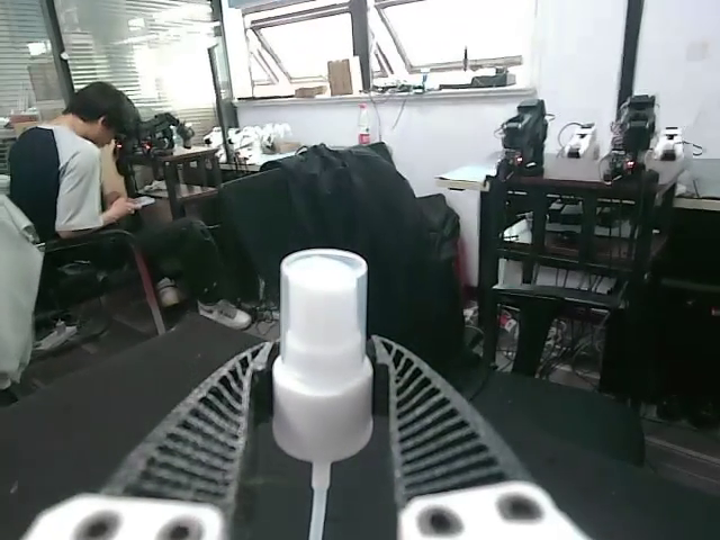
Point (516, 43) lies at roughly 6.0 feet from the camera.
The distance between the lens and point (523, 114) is 3.7 feet.
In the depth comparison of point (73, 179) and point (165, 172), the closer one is point (73, 179).
